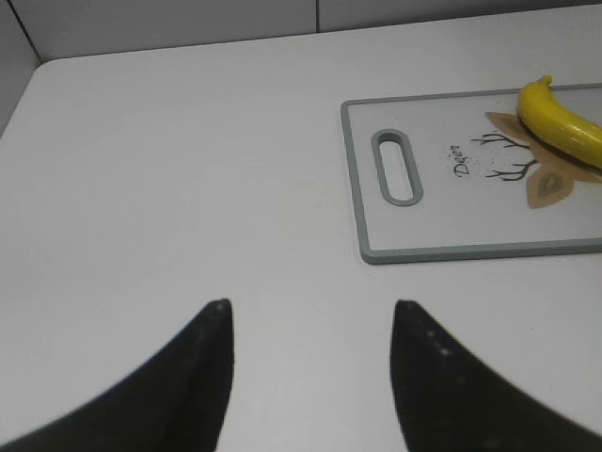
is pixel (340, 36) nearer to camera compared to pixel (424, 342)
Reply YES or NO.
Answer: NO
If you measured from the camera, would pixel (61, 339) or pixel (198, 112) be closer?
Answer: Pixel (61, 339)
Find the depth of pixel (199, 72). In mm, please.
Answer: Approximately 609mm
